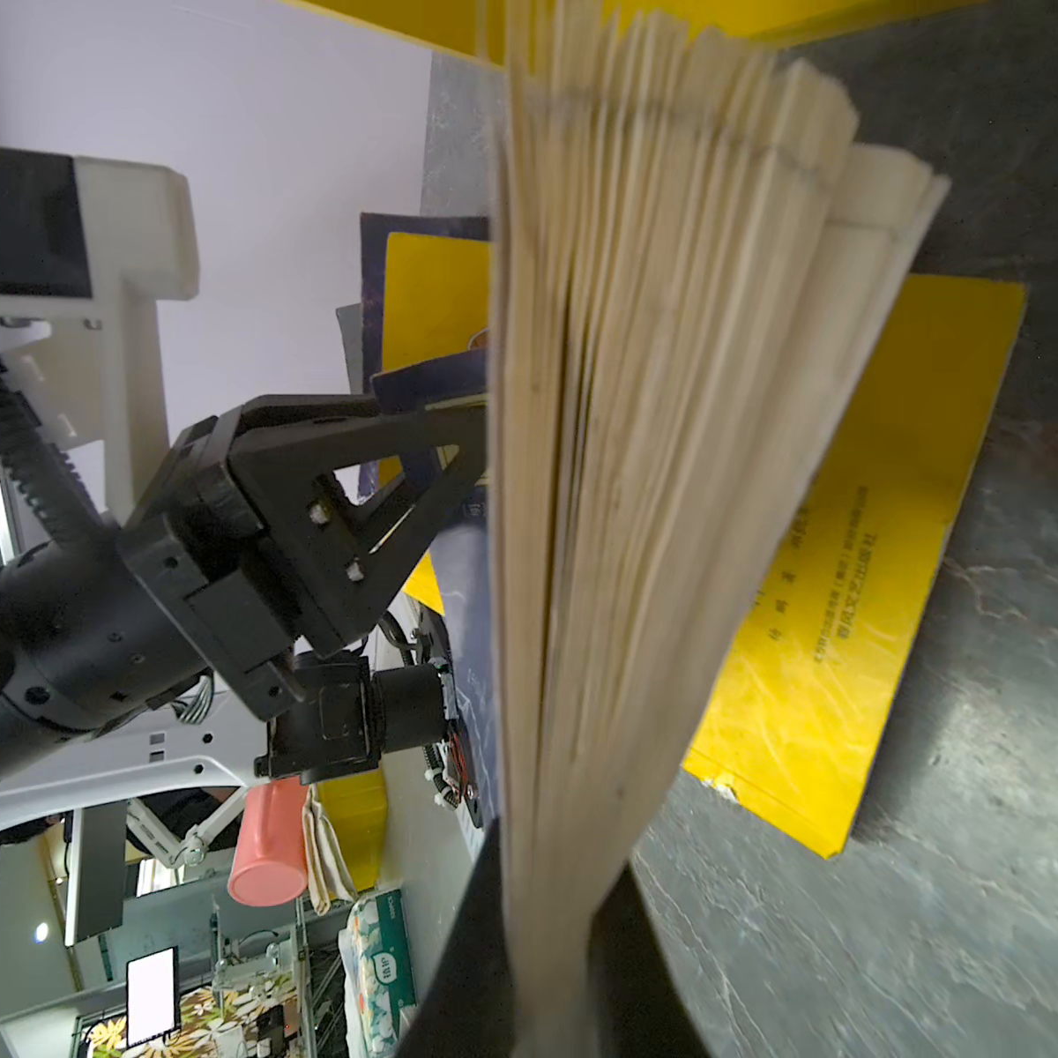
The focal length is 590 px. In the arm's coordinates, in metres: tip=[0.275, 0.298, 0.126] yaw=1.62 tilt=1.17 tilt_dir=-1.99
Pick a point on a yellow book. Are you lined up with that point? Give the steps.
Yellow book: at (855, 567)
Where the gripper would land if it went straight down: (962, 721)
Offset right in the picture ≈ -0.020 m
Offset up in the picture ≈ 0.034 m
Picture right, in the arm's axes = (cos(yaw), sin(yaw)) = (cos(1.62), sin(1.62)) = (-0.049, 0.999)
Picture up, in the arm's axes = (-sin(yaw), cos(yaw)) = (-0.999, -0.049)
Move = offset right × picture right + offset up × picture up = -0.020 × (-0.049, 0.999) + 0.034 × (-0.999, -0.049) = (-0.033, -0.022) m
Goal = tip + move = (0.275, 0.298) + (-0.033, -0.022) = (0.242, 0.276) m
Length of the move = √((-0.033)² + (-0.022)²) = 0.040 m
Lined up (within 0.02 m)? 0.040 ≥ 0.02, so no
